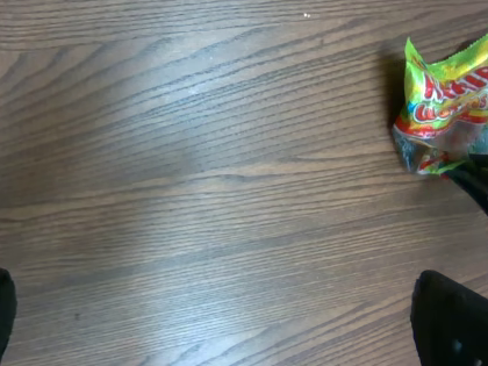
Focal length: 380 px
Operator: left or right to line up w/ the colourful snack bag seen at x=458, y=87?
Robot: right
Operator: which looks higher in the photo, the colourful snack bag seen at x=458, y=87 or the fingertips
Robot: the colourful snack bag seen at x=458, y=87
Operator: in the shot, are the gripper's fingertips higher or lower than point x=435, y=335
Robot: higher
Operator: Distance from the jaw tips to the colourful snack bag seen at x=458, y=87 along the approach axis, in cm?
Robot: 28.1 cm
